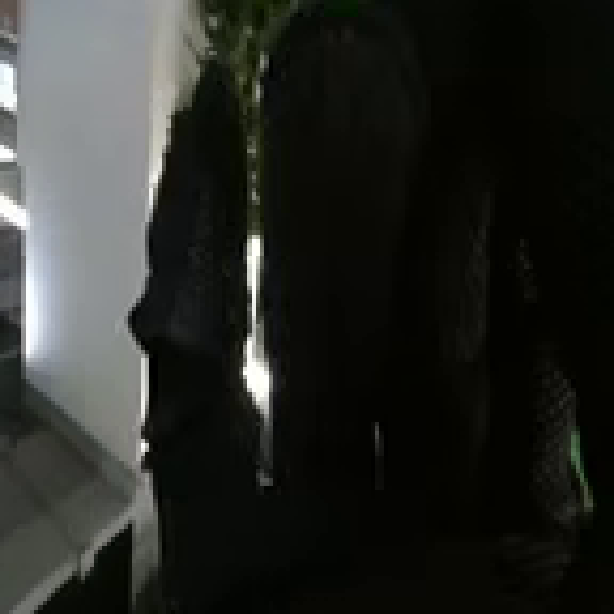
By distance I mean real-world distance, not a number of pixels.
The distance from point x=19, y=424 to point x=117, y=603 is 107 cm.
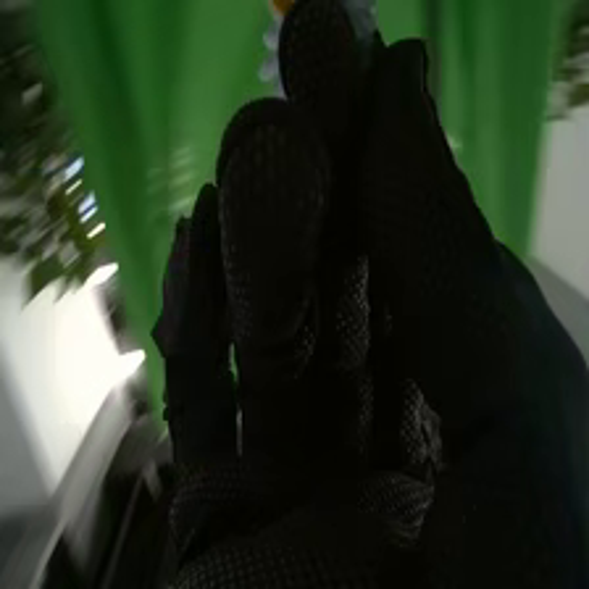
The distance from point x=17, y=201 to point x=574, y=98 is 396 cm.
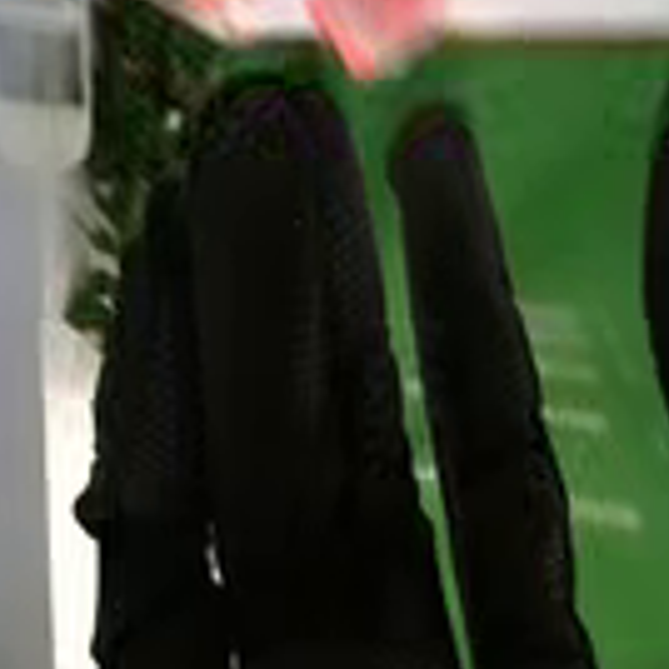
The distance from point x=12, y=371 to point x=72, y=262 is 41 cm.
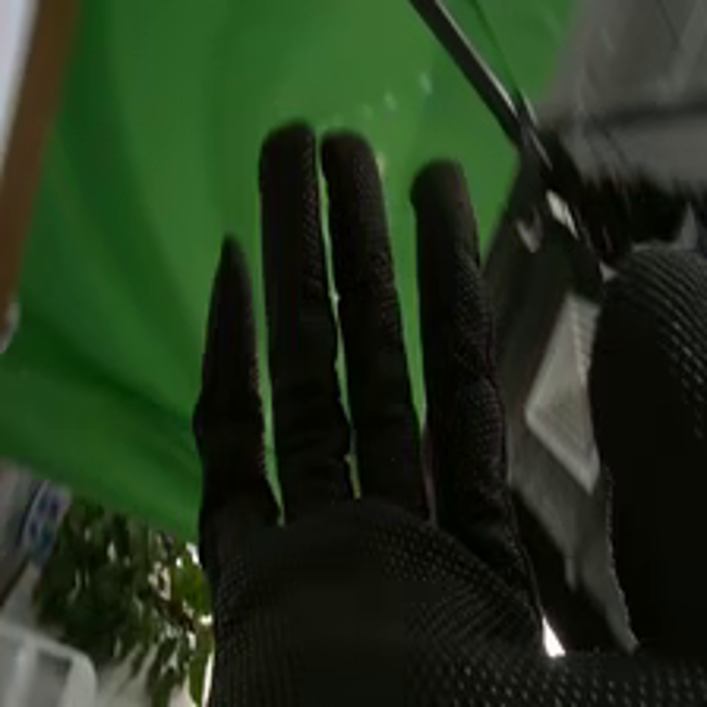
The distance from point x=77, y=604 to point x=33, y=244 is 200 cm.
